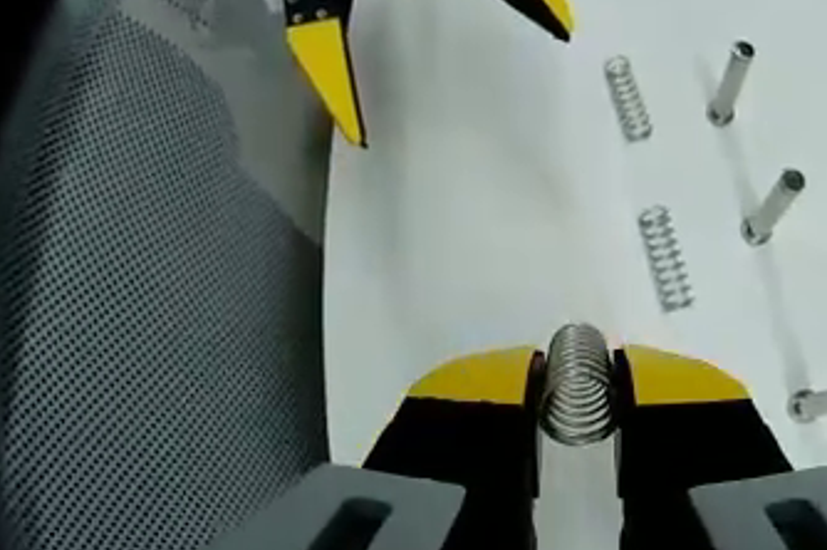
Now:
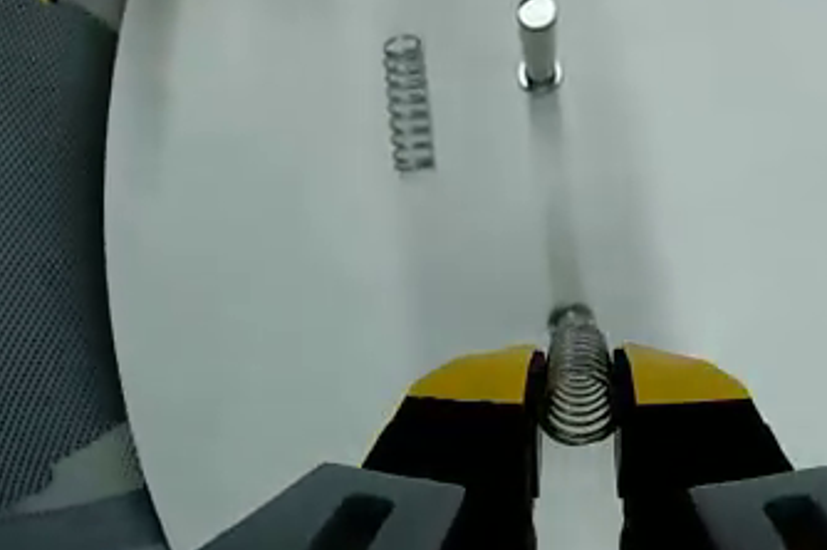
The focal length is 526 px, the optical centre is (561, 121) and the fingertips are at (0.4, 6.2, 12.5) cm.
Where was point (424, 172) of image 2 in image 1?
[683, 310]
